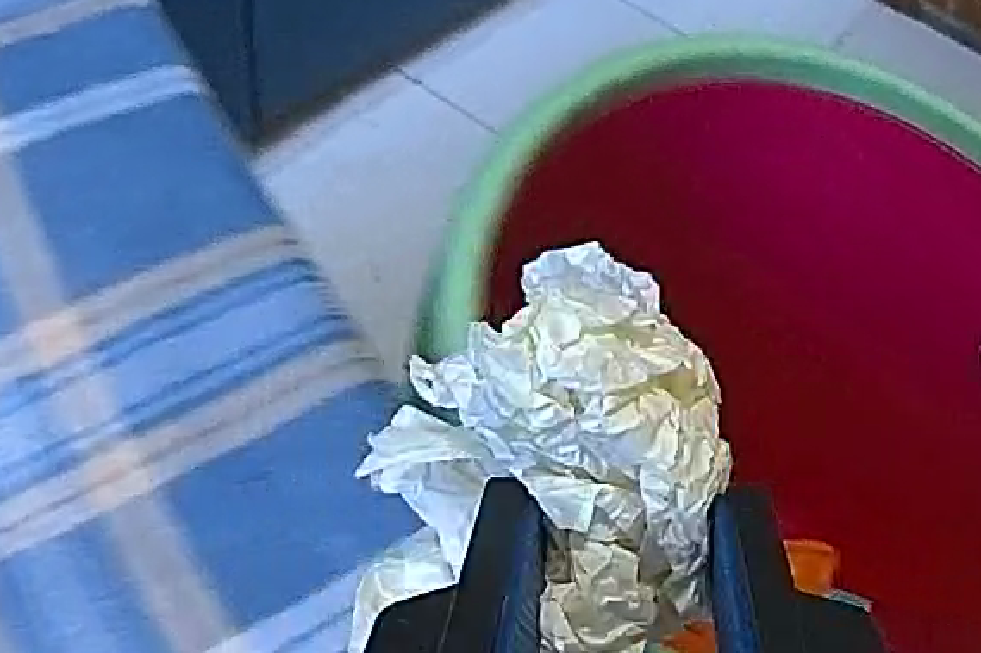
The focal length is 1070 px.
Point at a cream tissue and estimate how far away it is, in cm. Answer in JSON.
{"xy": [588, 400], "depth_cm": 11.8}
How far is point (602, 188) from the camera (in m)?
0.332
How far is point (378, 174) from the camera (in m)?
1.018
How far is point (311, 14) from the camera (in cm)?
94.5
